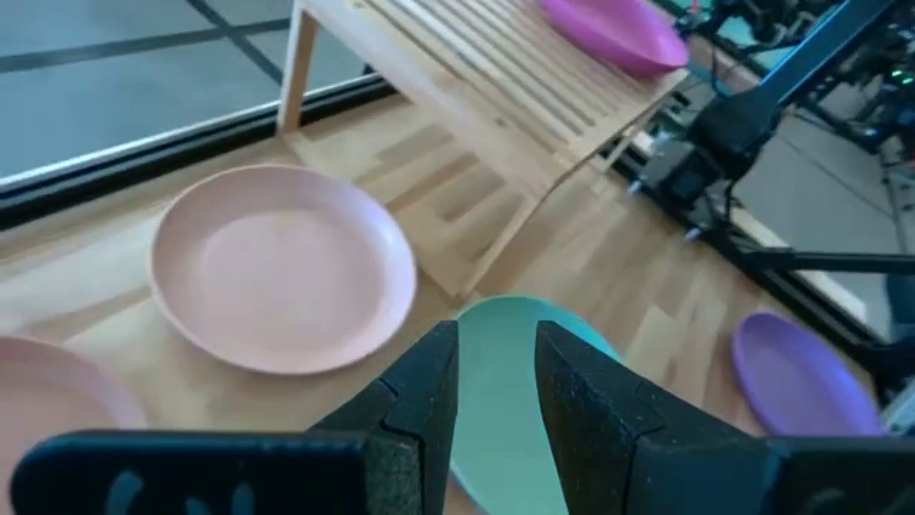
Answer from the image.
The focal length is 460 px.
You're trying to reach the pink plate at <283, 266>. Move left or right?
left
Give the up/down error between the gripper's forward axis and the mint green plate at <503, 469>, measured in the wrist camera view. (Unit: centimetres) Just the number. Use signs: + is down.
+21.0
what sideways move puts the gripper in line with the mint green plate at <503, 469> (centimetres)? Just the number. Count right as positive.
+2.2
Report the distance the pink plate at <283, 266> lies ahead of the fingertips along the gripper's heading. (Unit: centimetres) Just the number.
25.8
please estimate depth for the mint green plate at <503, 469>
(Unit: centimetres) Just the number.
34.6
